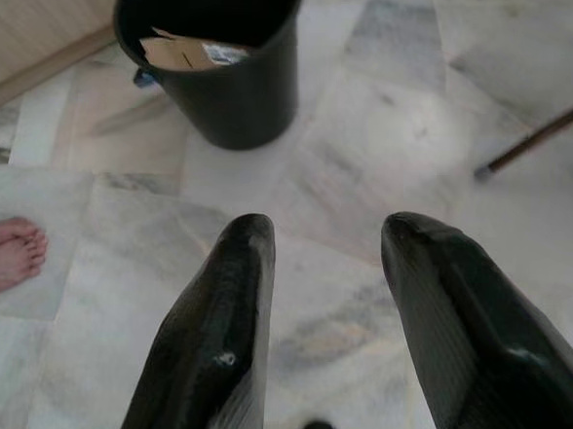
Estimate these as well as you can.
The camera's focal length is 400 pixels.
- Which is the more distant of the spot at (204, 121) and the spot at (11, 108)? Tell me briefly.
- The spot at (11, 108) sits farther back.
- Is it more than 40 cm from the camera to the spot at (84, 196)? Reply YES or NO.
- YES.
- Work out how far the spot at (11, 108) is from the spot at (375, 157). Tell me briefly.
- Roughly 88.0 cm in a straight line.
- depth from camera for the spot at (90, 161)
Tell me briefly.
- Around 86.8 cm.
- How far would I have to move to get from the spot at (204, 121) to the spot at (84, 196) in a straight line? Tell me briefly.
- They're about 34.6 cm apart.
